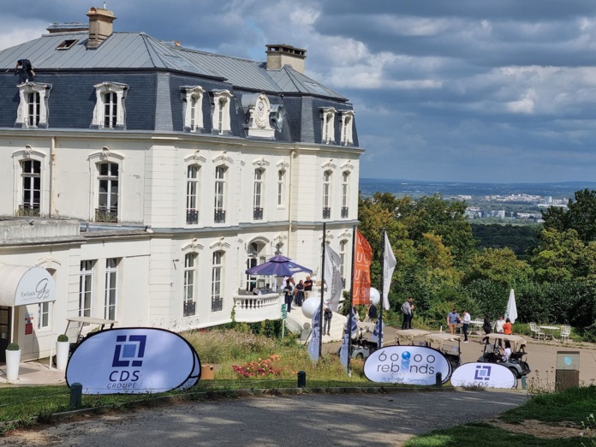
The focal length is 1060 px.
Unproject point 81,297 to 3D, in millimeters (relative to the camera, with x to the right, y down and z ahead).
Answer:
(-6633, 2272, 32594)

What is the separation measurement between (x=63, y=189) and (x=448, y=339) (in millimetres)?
14153

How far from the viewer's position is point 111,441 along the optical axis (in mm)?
14188

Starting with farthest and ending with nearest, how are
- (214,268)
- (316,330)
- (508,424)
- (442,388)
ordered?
(214,268), (316,330), (442,388), (508,424)

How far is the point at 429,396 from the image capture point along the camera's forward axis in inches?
904

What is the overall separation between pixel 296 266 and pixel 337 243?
6219 millimetres

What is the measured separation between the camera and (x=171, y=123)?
35.5m

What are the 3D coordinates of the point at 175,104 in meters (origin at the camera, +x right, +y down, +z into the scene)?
(-4.12, -4.00, 35.84)

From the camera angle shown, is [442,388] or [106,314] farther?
[106,314]

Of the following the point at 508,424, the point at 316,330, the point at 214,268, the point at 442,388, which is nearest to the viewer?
the point at 508,424

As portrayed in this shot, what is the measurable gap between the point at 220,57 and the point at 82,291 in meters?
17.6

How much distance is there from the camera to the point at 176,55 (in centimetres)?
3862

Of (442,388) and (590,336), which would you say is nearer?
(442,388)

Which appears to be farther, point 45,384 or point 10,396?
point 45,384

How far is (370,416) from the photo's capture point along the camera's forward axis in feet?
58.2

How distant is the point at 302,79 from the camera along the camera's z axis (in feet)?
158

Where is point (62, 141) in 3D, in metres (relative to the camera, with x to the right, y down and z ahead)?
(-8.18, -2.84, 36.84)

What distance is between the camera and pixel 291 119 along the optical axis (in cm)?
4609

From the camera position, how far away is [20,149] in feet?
124

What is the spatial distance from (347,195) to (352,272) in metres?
19.7

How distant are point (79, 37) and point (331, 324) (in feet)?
47.8

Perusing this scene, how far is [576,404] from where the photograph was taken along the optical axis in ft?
62.5

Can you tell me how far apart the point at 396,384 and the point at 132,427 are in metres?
10.8
